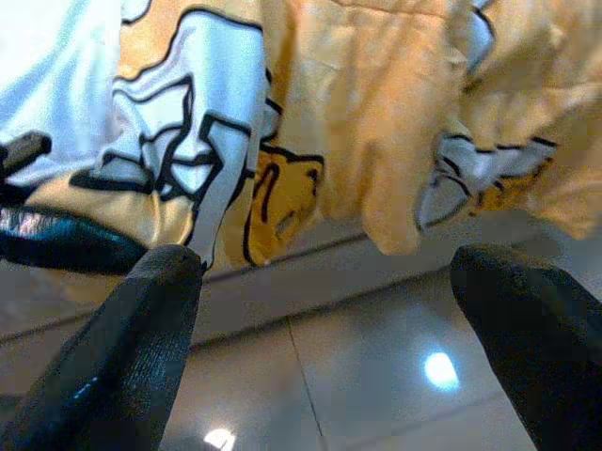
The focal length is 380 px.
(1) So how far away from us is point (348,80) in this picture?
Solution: 31.7 centimetres
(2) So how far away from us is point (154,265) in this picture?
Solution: 8.2 centimetres
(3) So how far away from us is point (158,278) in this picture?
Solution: 7.6 centimetres
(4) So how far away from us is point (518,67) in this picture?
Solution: 36.2 centimetres
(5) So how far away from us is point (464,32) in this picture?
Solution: 31.0 centimetres
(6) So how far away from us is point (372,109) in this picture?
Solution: 33.9 centimetres
